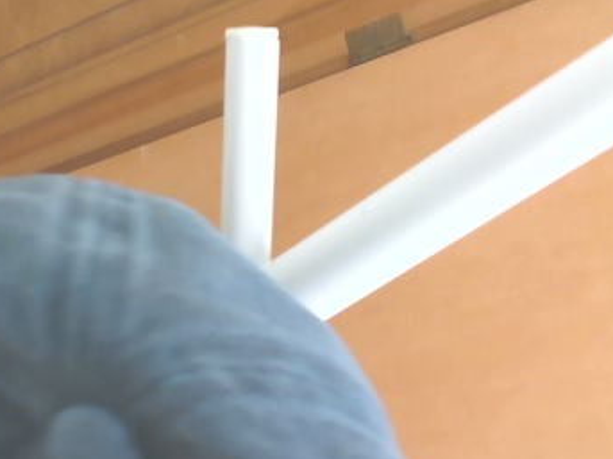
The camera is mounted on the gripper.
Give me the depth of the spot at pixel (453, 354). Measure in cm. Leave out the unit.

122

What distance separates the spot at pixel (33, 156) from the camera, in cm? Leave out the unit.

158

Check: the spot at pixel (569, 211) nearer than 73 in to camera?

yes

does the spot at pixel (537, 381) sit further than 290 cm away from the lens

no

